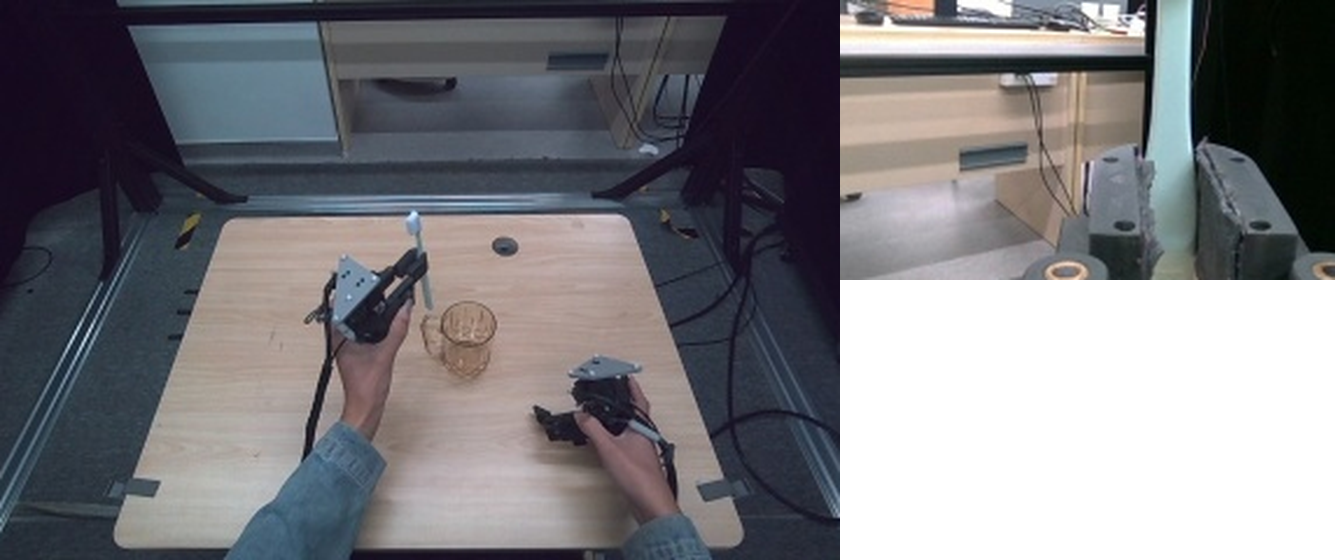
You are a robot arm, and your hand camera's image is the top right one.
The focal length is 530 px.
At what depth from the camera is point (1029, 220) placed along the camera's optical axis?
2010mm

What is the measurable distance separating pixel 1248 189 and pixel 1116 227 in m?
0.024

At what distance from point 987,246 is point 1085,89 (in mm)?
648

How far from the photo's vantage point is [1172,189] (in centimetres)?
10.0

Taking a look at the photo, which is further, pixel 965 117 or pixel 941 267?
pixel 941 267

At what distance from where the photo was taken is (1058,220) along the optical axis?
180.0cm

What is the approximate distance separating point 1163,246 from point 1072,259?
0.032m

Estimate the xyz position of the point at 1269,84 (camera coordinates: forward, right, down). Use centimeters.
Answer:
(145.5, 51.2, -15.6)

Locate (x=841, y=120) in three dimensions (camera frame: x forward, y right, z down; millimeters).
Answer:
(1337, -607, -47)

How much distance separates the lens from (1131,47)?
1.456m

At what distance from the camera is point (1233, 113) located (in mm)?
1577

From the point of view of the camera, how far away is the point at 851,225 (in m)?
1.950

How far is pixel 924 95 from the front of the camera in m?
1.426

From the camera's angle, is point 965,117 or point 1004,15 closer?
point 965,117

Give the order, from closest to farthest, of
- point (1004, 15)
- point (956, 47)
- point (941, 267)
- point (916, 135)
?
point (956, 47) < point (916, 135) < point (941, 267) < point (1004, 15)

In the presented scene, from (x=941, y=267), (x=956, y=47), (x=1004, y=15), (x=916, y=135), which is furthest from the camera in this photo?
(x=1004, y=15)

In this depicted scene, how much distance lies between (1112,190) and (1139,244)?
14 mm

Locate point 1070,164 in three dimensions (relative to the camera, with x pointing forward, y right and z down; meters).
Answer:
(1.736, -0.053, 0.081)

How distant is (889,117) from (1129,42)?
2.206 ft

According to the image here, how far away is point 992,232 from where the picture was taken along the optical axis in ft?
6.380

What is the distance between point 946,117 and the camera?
147.4 centimetres

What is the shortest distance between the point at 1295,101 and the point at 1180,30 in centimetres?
140.2

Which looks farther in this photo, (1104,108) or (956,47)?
(1104,108)
